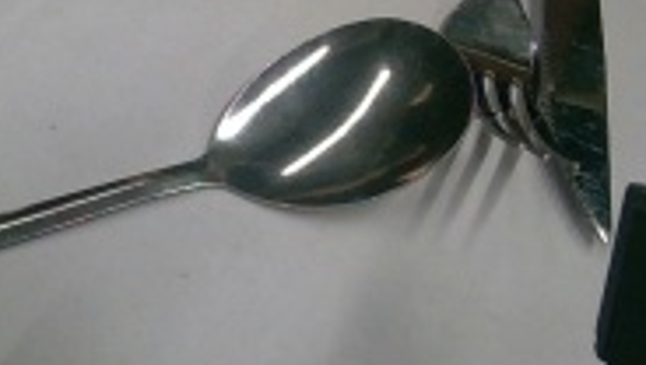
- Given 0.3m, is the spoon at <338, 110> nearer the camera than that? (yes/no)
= yes
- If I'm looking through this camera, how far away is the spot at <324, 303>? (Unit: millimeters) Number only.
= 141
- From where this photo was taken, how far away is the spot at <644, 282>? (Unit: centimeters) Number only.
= 8.2
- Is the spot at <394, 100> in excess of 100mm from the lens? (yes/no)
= yes
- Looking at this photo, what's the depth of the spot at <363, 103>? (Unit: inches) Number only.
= 5.7
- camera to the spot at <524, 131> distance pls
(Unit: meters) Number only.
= 0.175
